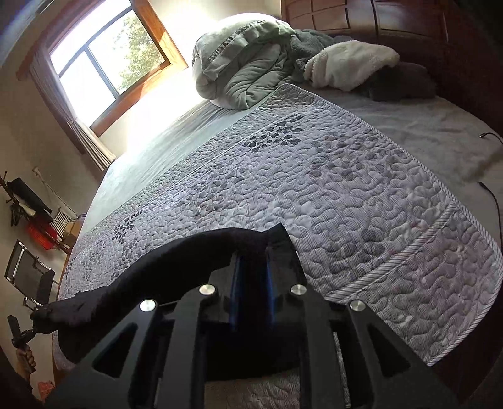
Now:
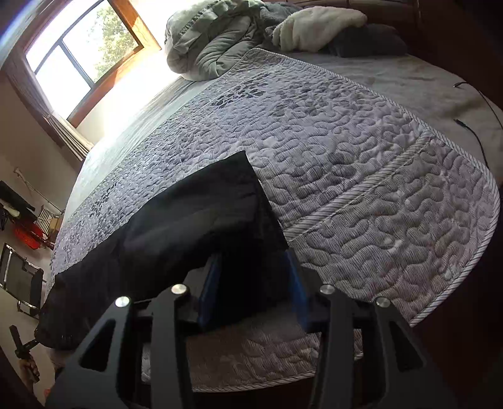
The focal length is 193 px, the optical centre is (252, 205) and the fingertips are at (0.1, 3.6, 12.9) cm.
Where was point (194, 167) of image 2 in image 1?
[229, 221]
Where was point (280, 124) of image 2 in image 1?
[317, 188]
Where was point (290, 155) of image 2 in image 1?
[327, 229]
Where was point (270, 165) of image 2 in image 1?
[307, 236]
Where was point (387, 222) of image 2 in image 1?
[403, 300]
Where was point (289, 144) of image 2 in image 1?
[326, 215]
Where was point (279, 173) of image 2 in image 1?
[316, 247]
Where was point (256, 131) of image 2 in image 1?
[293, 192]
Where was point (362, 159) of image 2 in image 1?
[391, 236]
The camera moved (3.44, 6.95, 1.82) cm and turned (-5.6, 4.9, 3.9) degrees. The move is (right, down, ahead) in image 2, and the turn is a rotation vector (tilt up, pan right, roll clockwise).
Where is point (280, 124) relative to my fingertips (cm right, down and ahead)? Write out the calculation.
Match in image 1: (317, 188)
Lens distortion: too large to triangulate
Depth by eye: about 30.9 cm
Right of the camera: about 4.8 cm
Down from the camera: about -13.9 cm
Offset = (right, down, depth) - fingertips = (4.8, -13.9, 30.9) - (0.1, 3.6, 12.9) = (4.7, -17.5, 18.0) cm
Would the fingertips close on that exact spot? no
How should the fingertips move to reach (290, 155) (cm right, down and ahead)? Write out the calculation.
Match in image 1: (327, 229)
Lens distortion: small
Corrected for the turn = (327, 229) rotated by (5.6, -4.9, -3.9) degrees = (309, 205)
Parallax in y = 205 - 155 = 50 px
Pixels from centre = 205 - 205 = 0 px
Depth = (focal length * move down - pixels from centre * move ahead) / parallax = (193 * 6.95 - 0 * 1.82) / 50 = (1341.35 - 0) / 50 = 1341.35 / 50 = 26.8 cm
Right of the camera: about 5.5 cm
Down from the camera: about -7.2 cm
Offset = (right, down, depth) - fingertips = (5.5, -7.2, 26.8) - (0.1, 3.6, 12.9) = (5.4, -10.8, 13.9) cm
Would the fingertips close on that exact spot? no
